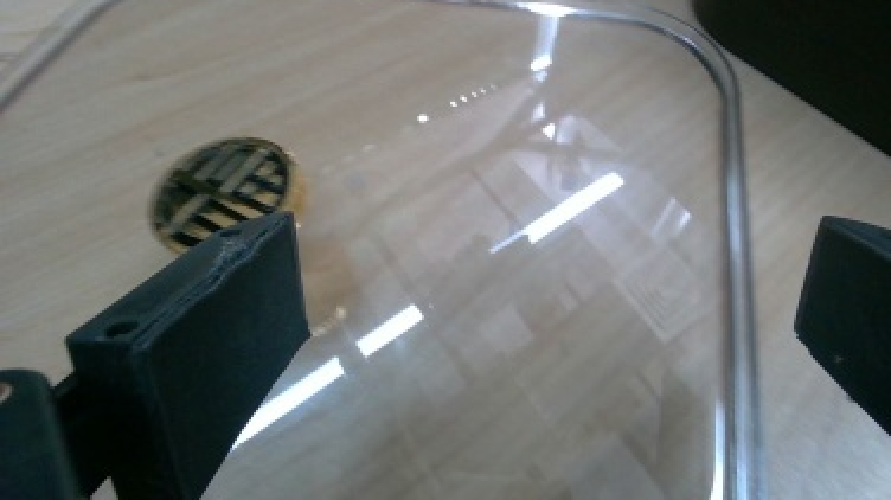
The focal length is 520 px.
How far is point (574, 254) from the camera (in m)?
0.142
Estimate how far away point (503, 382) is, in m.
0.124
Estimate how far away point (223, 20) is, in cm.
20.1
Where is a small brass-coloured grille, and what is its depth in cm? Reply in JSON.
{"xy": [223, 190], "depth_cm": 11.5}
